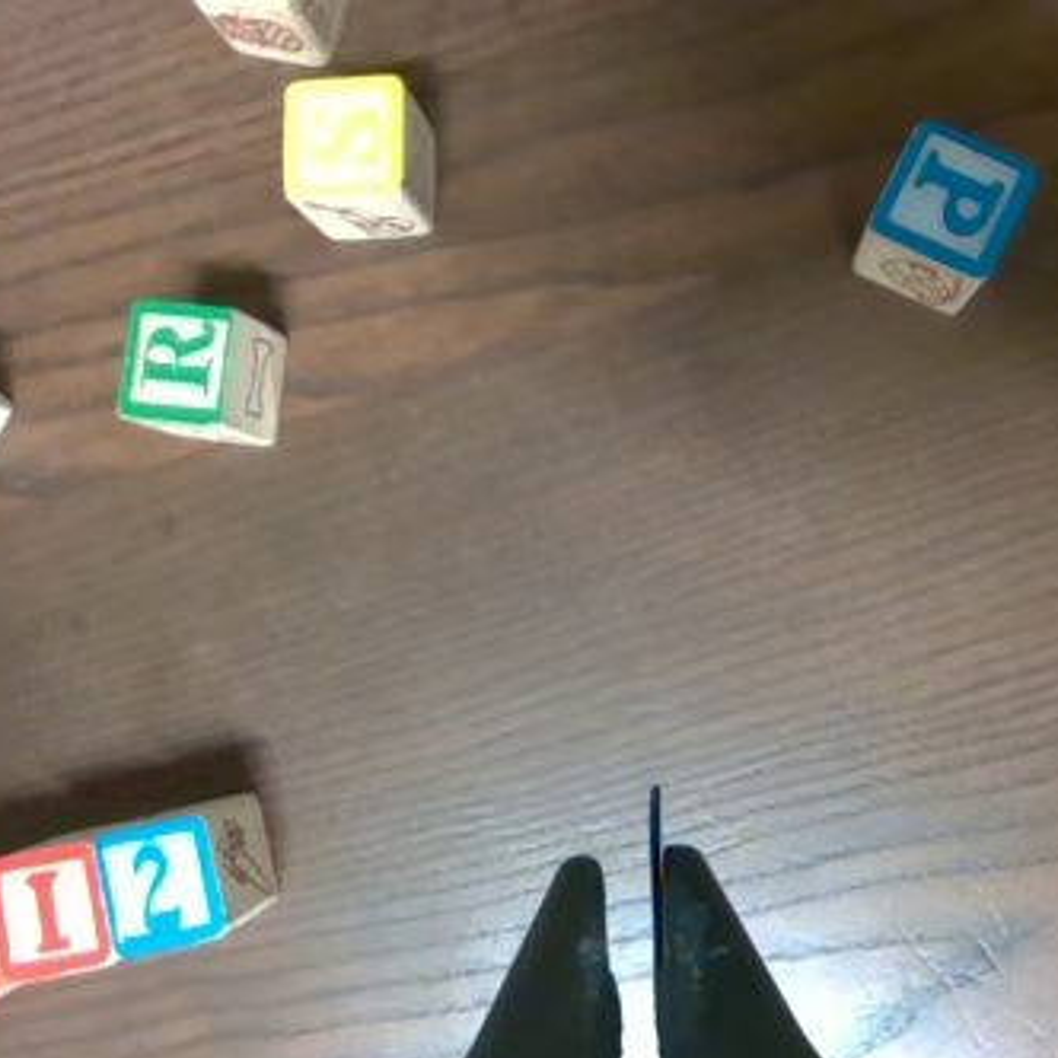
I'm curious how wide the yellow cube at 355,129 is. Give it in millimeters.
approximately 36 millimeters

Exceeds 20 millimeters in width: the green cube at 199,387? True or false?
true

